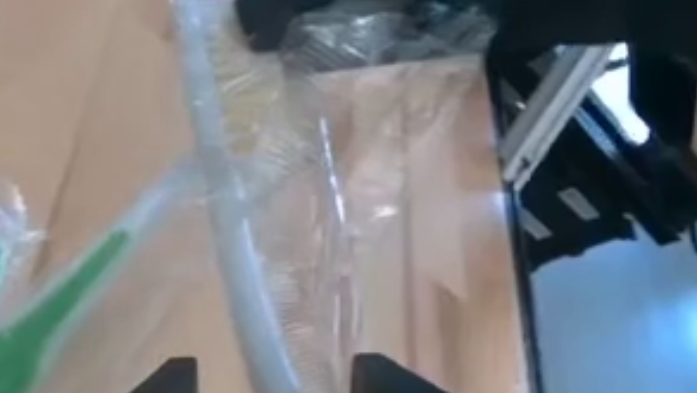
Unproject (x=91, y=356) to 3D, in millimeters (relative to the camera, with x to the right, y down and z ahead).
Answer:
(-69, 43, 199)

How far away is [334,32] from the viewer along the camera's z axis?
11.7 cm

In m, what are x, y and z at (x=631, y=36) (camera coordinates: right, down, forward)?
(0.042, -0.024, 0.128)

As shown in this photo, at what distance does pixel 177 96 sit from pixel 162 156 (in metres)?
0.030

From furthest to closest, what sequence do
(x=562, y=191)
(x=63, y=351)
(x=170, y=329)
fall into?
1. (x=562, y=191)
2. (x=170, y=329)
3. (x=63, y=351)

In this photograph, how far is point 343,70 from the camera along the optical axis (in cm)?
12.1

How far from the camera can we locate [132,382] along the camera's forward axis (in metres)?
0.207

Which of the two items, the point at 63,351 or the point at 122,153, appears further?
the point at 122,153

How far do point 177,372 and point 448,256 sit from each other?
0.309 m

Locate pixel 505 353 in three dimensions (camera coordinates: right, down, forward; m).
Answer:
(0.076, 0.079, 0.401)

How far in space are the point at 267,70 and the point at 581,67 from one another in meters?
0.431

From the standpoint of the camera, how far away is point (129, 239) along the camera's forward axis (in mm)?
228

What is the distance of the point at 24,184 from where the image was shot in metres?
0.204

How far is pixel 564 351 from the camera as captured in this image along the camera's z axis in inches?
93.99

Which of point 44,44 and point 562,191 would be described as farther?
point 562,191

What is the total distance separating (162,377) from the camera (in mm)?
92

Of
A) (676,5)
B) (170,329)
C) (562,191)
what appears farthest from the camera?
(562,191)

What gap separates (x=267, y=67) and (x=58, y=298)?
11.2 centimetres

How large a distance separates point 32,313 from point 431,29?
12.9 centimetres

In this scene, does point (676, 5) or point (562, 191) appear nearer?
point (676, 5)

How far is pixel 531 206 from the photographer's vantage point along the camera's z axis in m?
0.669

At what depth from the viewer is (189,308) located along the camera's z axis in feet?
0.775
